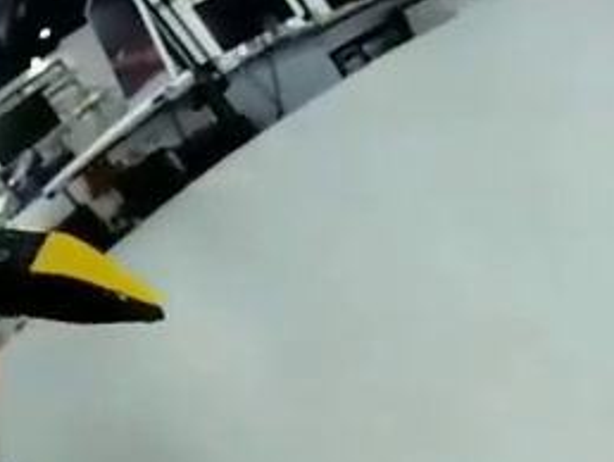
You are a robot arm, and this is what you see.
Going by depth from the camera, is the point at x=310, y=48 the nearer one relative to the point at x=384, y=348? (Y/N) Answer: N.
Please report the distance between the lens and the point at x=224, y=253. Give it in millimeters. Answer: 348
Tell me the distance from the viewpoint to the point at x=348, y=432. Give it in millimeters. Answer: 158
